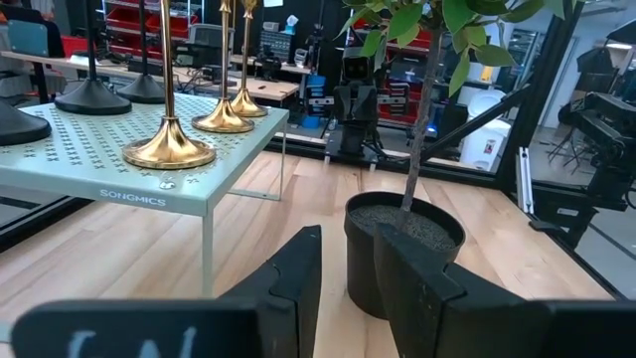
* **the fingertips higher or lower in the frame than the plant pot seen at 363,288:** higher
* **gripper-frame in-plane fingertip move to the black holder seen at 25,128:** 0.224 m left / 0.013 m up
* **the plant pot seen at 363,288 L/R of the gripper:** right
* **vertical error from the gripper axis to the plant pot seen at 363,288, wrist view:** 0.156 m down
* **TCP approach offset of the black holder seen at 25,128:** 0.133 m
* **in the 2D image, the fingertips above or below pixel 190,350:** above
